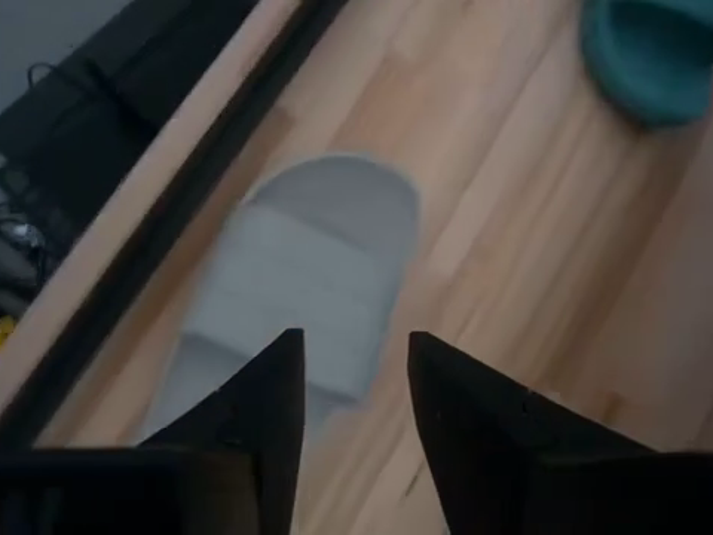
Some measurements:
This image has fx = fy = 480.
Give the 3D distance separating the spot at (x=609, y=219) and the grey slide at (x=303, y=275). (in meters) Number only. 0.241
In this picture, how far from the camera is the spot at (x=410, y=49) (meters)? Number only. 0.307
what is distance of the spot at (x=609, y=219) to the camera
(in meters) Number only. 0.351
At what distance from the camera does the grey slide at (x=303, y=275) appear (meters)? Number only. 0.224
